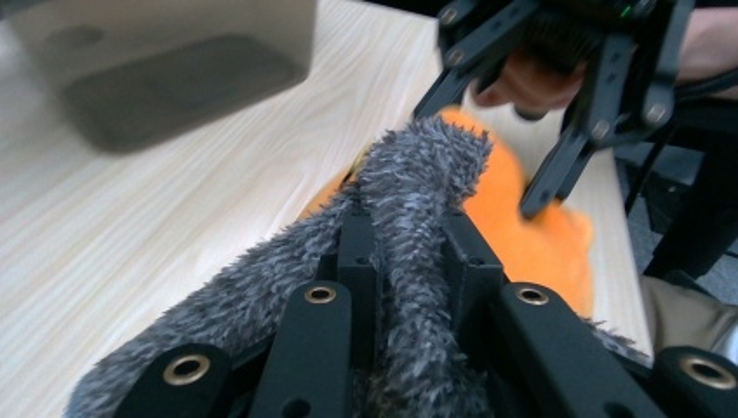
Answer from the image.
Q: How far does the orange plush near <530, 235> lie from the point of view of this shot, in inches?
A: Somewhere near 5.0 in.
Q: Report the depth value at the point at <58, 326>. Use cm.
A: It's 18.3 cm away.
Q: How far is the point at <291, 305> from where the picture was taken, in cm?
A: Approximately 6.6 cm.
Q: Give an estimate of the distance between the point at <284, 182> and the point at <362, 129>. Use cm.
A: About 8.7 cm apart.
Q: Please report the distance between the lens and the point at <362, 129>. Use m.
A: Roughly 0.313 m from the viewpoint.
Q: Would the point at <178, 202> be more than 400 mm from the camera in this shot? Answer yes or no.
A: No
